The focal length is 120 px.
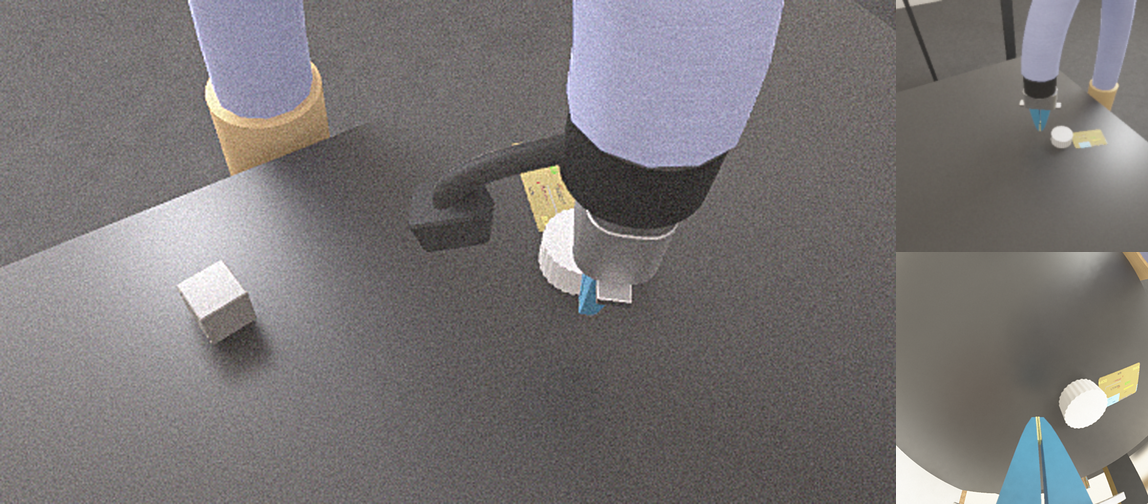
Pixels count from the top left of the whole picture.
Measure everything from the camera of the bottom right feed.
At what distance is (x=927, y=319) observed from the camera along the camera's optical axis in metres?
0.096

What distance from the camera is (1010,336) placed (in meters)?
0.106

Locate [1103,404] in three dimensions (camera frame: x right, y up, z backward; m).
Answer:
(0.091, -0.030, -0.106)

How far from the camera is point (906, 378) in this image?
13.0 cm

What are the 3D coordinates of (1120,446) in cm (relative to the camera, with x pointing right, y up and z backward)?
(27.2, -19.1, -19.8)

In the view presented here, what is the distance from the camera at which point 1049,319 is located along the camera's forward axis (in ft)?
0.324

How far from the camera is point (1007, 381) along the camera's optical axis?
4.94 inches

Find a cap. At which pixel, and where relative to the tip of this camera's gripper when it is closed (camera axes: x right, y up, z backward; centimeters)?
(1082, 403), offset (4.7, 1.4, 0.0)

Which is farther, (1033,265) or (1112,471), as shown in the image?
(1112,471)

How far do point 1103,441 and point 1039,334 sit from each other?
0.803 feet

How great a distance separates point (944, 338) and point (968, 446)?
19.9 cm

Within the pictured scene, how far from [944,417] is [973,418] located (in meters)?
0.060

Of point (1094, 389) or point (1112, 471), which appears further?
point (1112, 471)

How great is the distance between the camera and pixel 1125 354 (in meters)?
0.106

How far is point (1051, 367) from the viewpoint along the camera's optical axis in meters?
0.118

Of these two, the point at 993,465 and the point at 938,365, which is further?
the point at 993,465

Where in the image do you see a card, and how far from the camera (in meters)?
(1120, 383), 0.122 meters

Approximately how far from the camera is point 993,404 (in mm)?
139

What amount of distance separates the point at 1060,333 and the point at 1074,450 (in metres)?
0.212
